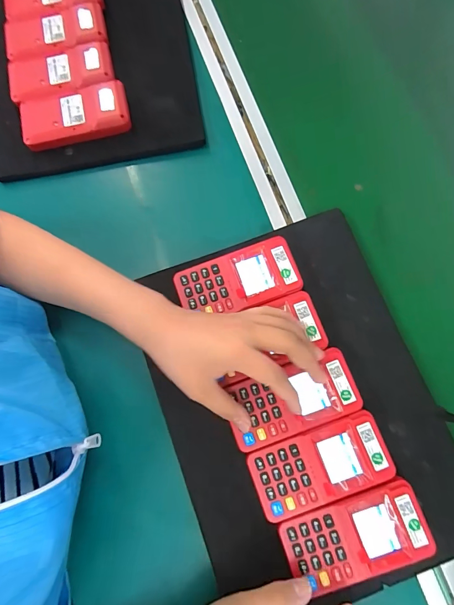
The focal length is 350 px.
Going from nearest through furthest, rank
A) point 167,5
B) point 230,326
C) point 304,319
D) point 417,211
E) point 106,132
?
point 230,326, point 304,319, point 106,132, point 167,5, point 417,211

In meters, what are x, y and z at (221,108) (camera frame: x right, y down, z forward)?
(-0.007, -0.238, 0.425)

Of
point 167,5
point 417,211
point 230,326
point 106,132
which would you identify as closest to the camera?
point 230,326

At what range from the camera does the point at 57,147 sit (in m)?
0.404

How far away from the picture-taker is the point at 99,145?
0.410m

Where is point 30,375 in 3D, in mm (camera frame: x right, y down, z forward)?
(-153, 57, 270)

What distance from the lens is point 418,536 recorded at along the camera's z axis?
290 millimetres

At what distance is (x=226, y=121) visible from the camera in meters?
0.426

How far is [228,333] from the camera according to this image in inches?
11.07

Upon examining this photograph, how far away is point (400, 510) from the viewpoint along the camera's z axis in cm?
29.4

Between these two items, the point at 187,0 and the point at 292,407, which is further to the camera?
the point at 187,0

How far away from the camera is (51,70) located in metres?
0.416

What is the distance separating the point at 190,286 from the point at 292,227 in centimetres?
13.2

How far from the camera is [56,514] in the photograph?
8.55 inches

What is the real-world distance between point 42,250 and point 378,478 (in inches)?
14.17

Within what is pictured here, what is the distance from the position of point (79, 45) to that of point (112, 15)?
0.087 meters

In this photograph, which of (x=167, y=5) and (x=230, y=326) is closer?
(x=230, y=326)

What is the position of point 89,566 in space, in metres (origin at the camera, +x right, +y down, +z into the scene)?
(-0.127, 0.246, 0.321)

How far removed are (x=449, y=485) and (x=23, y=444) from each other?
35.4cm

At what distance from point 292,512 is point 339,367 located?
0.133 metres

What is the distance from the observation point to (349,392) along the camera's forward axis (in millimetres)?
317

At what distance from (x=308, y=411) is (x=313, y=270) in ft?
0.487

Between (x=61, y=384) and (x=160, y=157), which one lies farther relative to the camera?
(x=160, y=157)
